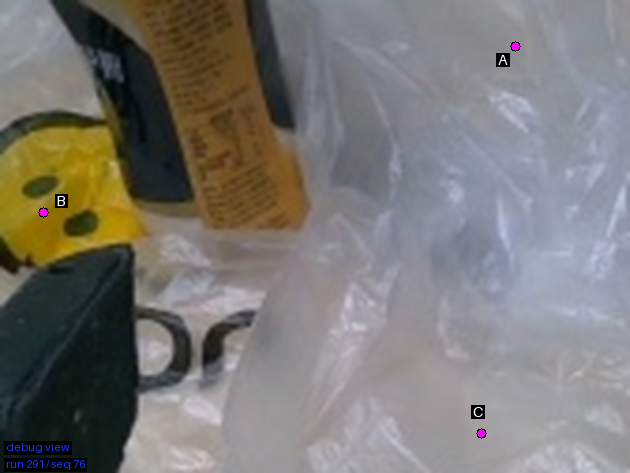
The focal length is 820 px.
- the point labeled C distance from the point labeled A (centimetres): 11
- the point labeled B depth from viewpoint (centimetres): 26
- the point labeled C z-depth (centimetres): 18
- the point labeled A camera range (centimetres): 23
